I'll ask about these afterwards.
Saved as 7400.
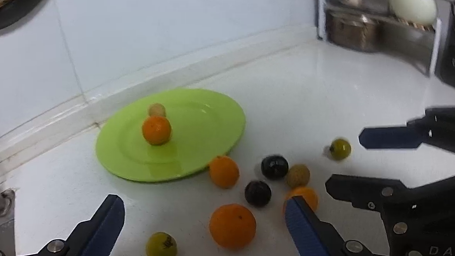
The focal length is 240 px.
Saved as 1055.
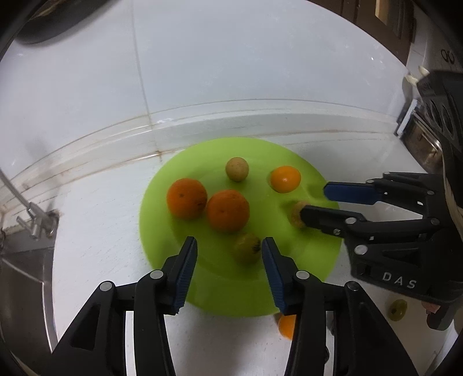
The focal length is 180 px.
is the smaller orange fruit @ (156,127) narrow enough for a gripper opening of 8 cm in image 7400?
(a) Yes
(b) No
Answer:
a
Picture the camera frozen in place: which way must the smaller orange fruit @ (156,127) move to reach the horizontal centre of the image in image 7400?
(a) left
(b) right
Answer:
b
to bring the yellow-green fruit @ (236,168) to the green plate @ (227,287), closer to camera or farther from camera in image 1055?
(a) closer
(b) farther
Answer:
a
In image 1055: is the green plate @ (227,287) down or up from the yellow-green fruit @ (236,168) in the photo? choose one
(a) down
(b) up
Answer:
a
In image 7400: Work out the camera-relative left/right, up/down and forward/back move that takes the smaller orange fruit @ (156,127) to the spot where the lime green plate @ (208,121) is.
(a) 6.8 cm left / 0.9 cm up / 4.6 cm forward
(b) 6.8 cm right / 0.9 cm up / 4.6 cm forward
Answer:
b
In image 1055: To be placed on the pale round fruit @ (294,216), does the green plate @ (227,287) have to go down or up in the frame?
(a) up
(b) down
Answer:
a
